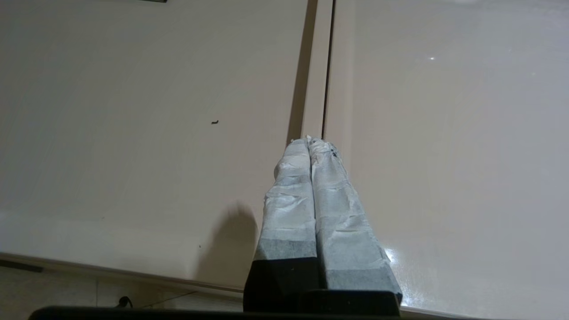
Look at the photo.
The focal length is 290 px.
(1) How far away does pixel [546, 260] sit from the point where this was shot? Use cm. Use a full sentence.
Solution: Pixel [546, 260] has a depth from the camera of 19.1cm.
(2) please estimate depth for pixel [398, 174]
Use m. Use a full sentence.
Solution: Measured from the camera, pixel [398, 174] is 0.220m away.
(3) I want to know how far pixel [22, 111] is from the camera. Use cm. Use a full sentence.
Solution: The distance between the lens and pixel [22, 111] is 24.8cm.
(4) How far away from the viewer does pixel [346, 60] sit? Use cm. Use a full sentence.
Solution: Seen from the camera, pixel [346, 60] lies at a depth of 26.8cm.
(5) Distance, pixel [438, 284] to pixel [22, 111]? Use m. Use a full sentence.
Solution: The estimated distance from pixel [22, 111] to pixel [438, 284] is 0.360m.
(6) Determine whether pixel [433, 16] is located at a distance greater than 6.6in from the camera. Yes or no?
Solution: Yes
